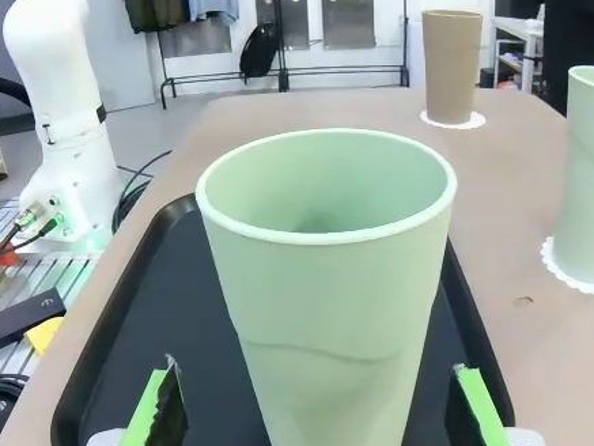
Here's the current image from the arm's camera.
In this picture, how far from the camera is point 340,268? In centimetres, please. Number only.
13.4

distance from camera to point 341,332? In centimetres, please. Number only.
14.9

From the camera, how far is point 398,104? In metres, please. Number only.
0.756

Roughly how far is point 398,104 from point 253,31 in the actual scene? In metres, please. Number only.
3.074

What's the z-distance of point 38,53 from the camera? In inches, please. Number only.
22.4

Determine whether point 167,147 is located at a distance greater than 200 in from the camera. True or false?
False

